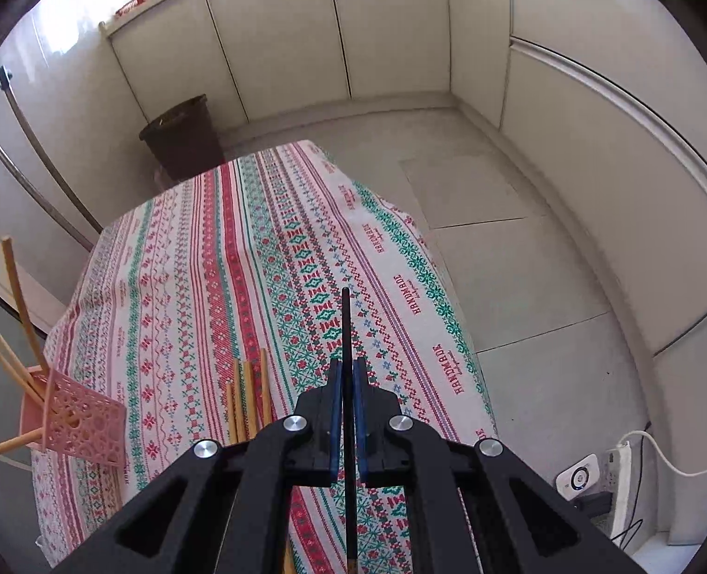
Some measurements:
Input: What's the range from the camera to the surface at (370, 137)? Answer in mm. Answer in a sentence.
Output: Judging by eye, the surface at (370, 137) is 899 mm from the camera.
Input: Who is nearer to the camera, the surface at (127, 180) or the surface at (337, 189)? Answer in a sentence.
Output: The surface at (127, 180) and the surface at (337, 189) differ in depth, and the closer of them is the surface at (337, 189).
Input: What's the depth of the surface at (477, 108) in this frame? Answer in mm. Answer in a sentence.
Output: From the lens, the surface at (477, 108) is about 782 mm away.
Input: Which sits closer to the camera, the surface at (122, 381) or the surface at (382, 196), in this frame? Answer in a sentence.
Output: Between the surface at (122, 381) and the surface at (382, 196), the lens is nearest to the surface at (122, 381).
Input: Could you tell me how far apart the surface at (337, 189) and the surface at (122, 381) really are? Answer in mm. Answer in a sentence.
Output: Going straight from the surface at (337, 189) to the surface at (122, 381) covers 327 mm.
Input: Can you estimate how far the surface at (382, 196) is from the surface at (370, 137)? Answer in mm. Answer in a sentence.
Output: distance from the surface at (370, 137) to the surface at (382, 196) is roughly 342 mm
